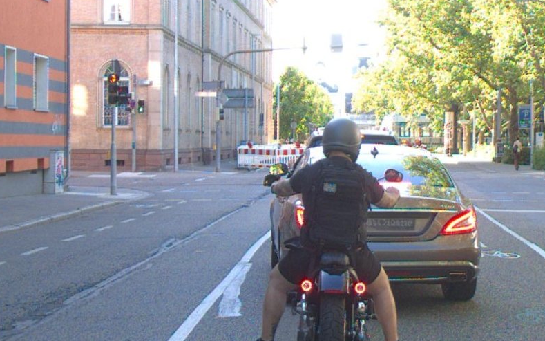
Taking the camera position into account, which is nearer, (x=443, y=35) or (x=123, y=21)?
(x=123, y=21)

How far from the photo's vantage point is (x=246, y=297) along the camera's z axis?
10.9m

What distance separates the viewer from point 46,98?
30211 millimetres

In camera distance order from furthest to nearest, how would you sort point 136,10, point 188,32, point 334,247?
point 188,32 > point 136,10 > point 334,247

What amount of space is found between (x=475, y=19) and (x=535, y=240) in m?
43.5

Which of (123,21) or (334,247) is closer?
(334,247)

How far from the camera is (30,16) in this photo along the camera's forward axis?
28.5m

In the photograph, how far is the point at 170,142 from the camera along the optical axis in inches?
2032

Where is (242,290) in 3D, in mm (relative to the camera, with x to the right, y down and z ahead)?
(-303, 1162, 11451)

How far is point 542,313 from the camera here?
9738 mm

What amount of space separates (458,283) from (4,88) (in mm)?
18146

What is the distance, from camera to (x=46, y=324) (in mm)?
9804

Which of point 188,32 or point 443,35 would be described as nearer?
point 188,32

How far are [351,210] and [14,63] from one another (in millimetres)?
21632

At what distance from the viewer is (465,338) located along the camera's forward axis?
8571mm

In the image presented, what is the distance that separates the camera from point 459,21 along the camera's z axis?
68592 mm

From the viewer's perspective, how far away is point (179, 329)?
930 cm

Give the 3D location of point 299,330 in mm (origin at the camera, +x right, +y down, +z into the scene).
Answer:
(164, 917, 6775)

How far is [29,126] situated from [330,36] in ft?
83.2

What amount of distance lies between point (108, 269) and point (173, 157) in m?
38.0

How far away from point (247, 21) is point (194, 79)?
2289 cm

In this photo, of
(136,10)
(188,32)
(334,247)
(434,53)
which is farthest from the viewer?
(434,53)

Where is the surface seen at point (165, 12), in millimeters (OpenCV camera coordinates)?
(-4785, -6806, 50971)
